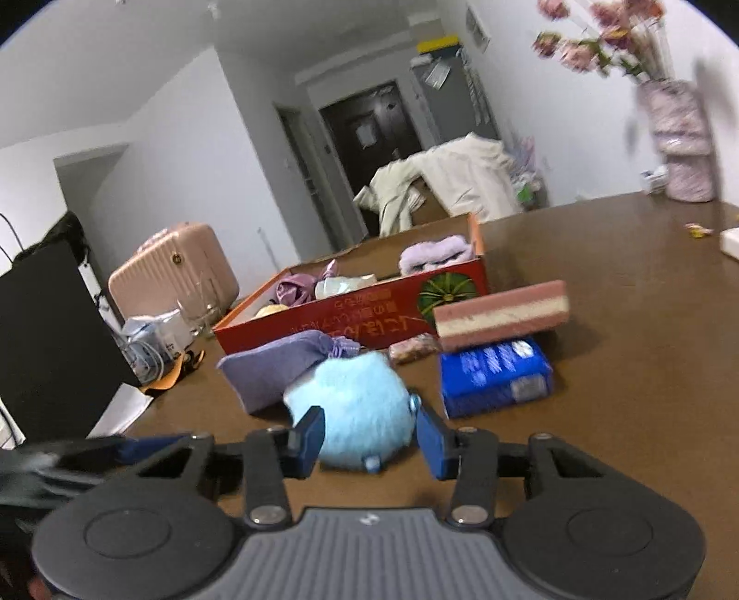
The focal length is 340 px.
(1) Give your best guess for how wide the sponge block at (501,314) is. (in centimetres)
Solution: 3.4 centimetres
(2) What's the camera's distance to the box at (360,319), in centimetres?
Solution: 33.6 centimetres
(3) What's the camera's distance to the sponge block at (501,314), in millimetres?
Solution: 229 millimetres
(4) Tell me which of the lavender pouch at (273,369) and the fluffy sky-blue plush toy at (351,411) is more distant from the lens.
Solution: the lavender pouch
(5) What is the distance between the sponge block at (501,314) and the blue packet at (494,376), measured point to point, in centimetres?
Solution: 4.7 centimetres
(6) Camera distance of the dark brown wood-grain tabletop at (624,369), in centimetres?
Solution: 19.3 centimetres
